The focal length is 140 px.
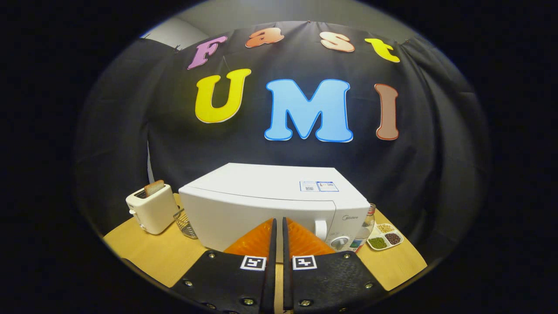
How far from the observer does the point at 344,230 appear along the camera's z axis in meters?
0.226

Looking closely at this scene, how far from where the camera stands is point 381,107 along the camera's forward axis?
1.513 feet

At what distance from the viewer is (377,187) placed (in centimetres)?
53.6

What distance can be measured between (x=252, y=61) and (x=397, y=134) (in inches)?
30.98

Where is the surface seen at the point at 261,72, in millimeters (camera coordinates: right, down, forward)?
(-94, -467, 516)

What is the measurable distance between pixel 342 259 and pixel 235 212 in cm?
21.3

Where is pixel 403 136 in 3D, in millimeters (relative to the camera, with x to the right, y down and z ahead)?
(548, -138, 468)

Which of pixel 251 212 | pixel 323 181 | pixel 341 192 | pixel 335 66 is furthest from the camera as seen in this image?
pixel 335 66

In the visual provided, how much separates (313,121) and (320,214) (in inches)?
16.24

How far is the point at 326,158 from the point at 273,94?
0.367m

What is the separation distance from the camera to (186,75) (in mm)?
551

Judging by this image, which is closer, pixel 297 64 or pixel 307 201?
pixel 307 201

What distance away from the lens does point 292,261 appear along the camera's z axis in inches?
2.58

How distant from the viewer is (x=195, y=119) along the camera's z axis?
581 millimetres

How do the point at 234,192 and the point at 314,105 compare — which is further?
the point at 314,105

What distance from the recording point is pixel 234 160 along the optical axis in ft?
1.963

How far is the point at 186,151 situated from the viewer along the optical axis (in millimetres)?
616

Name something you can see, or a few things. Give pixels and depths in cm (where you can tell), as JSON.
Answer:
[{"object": "round dial", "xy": [339, 242], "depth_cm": 23.1}, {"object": "pale wooden table", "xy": [152, 253]}, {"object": "vertical handle", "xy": [320, 229], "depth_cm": 21.1}]
